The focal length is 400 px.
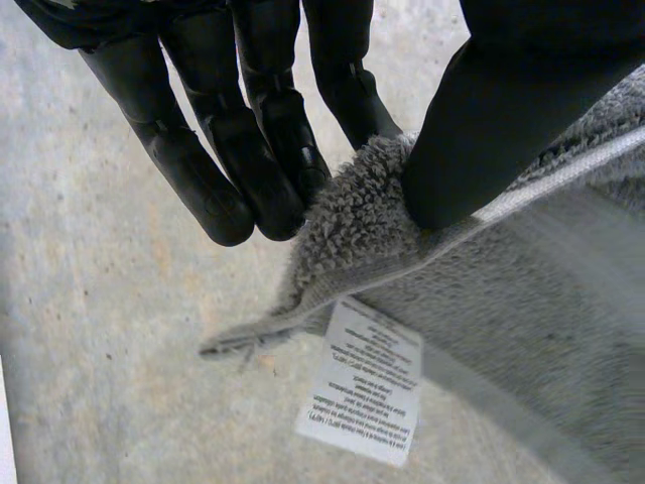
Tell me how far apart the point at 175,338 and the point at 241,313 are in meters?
0.092

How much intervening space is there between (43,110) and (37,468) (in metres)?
0.505

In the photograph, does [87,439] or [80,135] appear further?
[80,135]

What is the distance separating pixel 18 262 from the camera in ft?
1.778

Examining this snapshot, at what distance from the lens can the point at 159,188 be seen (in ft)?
1.919

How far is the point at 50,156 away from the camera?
0.588m

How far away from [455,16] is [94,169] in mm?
661

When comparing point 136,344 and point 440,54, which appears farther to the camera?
point 440,54

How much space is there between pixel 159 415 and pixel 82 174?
14.38 inches

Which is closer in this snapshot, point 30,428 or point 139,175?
point 30,428

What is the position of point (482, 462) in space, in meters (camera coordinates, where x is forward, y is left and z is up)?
(0.505, -0.204, -0.280)

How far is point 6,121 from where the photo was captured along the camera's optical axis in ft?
1.963

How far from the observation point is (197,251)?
0.562 m

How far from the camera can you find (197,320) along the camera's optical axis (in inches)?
21.07

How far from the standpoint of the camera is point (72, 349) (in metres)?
0.515

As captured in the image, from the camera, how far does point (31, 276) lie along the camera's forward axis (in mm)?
538

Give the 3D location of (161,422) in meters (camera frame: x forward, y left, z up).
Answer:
(0.496, 0.204, -0.224)

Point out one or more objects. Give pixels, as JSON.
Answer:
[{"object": "towel", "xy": [503, 304]}]
